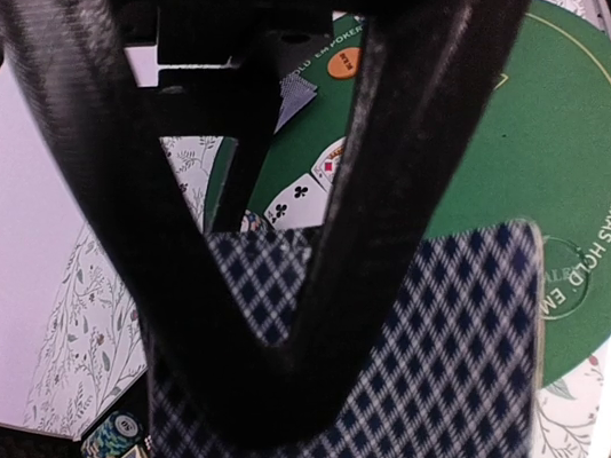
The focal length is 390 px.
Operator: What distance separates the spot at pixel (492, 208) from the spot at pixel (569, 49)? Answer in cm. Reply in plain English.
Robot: The 3D distance between the spot at pixel (492, 208) and the spot at pixel (569, 49) comes to 19.6cm.
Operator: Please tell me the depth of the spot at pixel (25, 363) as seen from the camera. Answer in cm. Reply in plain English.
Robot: The depth of the spot at pixel (25, 363) is 49.8cm.
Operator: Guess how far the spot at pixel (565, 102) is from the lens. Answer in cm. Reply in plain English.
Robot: The spot at pixel (565, 102) is at a depth of 28.2cm.
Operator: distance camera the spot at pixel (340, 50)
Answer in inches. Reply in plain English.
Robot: Along the camera's viewing axis, the spot at pixel (340, 50) is 17.4in out.
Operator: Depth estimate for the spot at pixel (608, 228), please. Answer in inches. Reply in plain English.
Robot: The distance between the lens and the spot at pixel (608, 228) is 9.1in.
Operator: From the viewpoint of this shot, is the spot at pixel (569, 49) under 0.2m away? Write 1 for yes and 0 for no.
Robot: 0
